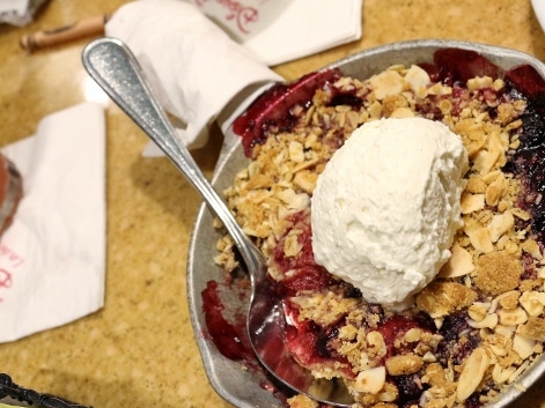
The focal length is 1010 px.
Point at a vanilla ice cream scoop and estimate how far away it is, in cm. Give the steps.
Location: (390, 206)
Endpoints: (360, 289), (422, 118)
Size in the image = √((422 − 360)² + (289 − 118)²) = 182 px
True size ≈ 7.1 cm
Depth = focal length × true size / size in the image = 1010 × 7.1 / 182 = 39.4 cm
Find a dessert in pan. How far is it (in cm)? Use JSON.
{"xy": [414, 237], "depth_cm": 38.4}
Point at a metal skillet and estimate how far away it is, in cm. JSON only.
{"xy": [235, 299], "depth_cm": 44.6}
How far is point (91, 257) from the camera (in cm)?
50.5
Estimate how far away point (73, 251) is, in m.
0.51
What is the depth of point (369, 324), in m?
0.41
